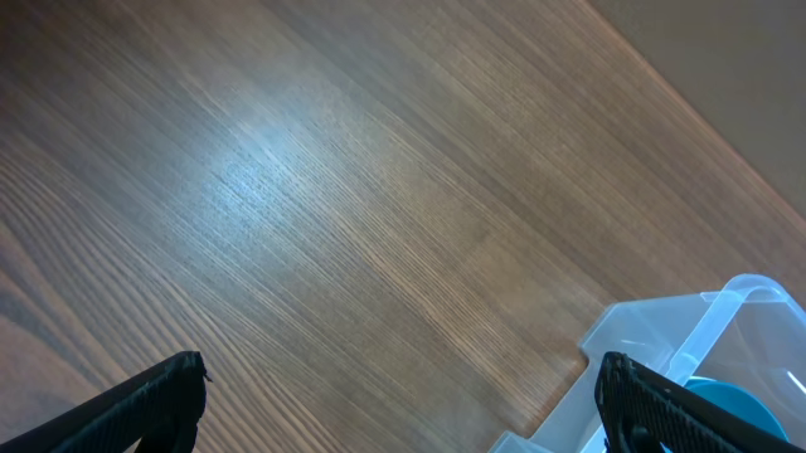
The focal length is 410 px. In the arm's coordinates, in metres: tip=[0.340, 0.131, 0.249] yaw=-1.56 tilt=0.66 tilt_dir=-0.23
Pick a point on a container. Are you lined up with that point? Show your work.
Container: at (737, 341)
Spot straight below the gripper: (345, 321)
Offset right in the picture ≈ 0.306 m
Offset up in the picture ≈ -0.014 m
Picture right, in the arm's axes = (cos(yaw), sin(yaw)) = (cos(-1.56), sin(-1.56)) = (0.011, -1.000)
Picture up, in the arm's axes = (-sin(yaw), cos(yaw)) = (1.000, 0.011)
Move = offset right × picture right + offset up × picture up = 0.306 × (0.011, -1.000) + (-0.014) × (1.000, 0.011) = (-0.011, -0.306) m
Target = tip + move = (0.340, 0.131) + (-0.011, -0.306) = (0.329, -0.175) m
Length of the move = √((-0.011)² + (-0.306)²) = 0.306 m
Lined up (within 0.02 m)? 0.306 ≥ 0.02, so no
